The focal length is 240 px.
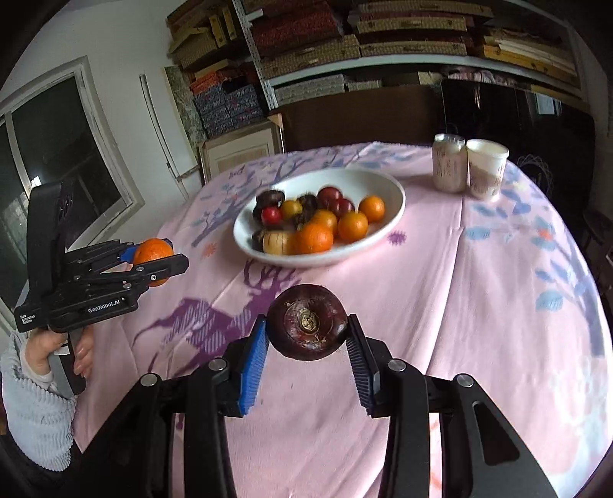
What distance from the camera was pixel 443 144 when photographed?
11.57 inches

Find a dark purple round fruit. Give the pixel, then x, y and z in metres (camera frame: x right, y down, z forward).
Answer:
(307, 322), at (0.000, 0.029, 0.111)

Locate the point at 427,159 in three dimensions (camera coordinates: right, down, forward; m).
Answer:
(0.265, -0.226, 0.443)

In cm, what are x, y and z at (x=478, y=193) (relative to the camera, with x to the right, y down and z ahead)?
(27.3, -10.8, 29.6)

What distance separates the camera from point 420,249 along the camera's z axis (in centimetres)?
26.1

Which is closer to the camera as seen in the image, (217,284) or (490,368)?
(490,368)

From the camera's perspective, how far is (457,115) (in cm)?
73.9

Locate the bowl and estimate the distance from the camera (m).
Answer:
(395, 209), 0.293 m

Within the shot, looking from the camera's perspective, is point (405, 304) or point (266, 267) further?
point (266, 267)

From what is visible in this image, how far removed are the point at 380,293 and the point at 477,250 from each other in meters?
0.14

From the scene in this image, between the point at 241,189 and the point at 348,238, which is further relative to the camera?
the point at 241,189

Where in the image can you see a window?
[58, 146]

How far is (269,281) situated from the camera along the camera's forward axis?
0.29 meters

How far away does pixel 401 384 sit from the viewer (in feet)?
0.22

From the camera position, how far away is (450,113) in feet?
2.47

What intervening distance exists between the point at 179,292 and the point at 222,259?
0.09 m

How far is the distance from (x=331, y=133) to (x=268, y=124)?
1.169ft

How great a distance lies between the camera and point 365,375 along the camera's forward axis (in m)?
0.08

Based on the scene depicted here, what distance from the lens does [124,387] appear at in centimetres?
20.4

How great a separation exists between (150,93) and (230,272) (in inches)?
60.35
